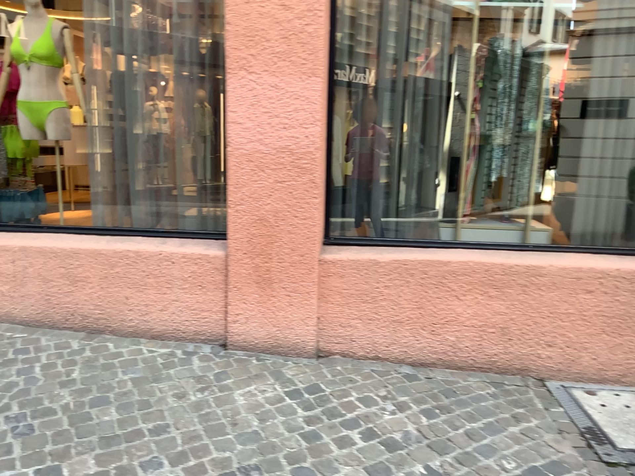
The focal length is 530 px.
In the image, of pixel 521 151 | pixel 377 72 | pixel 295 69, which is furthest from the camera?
pixel 521 151

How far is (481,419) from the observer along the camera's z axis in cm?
240

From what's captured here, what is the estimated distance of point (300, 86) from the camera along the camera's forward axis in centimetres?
265

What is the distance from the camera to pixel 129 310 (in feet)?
9.86

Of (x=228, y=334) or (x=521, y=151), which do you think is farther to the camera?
(x=521, y=151)

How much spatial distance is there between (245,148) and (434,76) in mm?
1232

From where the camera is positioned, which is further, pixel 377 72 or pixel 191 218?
pixel 191 218

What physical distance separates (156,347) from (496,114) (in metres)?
2.48

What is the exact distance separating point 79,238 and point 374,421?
195 cm

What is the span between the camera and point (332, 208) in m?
3.27

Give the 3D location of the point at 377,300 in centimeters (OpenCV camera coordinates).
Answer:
(35, 34, 288)

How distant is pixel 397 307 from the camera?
9.44 ft

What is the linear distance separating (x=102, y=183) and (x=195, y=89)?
2.81ft

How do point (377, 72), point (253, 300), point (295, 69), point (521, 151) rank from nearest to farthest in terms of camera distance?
point (295, 69) < point (253, 300) < point (377, 72) < point (521, 151)

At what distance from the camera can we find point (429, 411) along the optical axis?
2443 millimetres

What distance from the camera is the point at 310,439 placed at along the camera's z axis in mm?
2197

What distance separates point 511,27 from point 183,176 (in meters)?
2.22

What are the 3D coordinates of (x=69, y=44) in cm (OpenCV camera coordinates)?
(-151, -121, 328)

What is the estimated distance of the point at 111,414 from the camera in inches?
89.4

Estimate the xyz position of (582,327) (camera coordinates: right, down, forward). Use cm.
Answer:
(145, 48, 282)

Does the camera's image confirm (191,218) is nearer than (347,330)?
No

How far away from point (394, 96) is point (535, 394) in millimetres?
1806

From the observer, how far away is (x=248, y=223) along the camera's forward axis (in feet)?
9.20
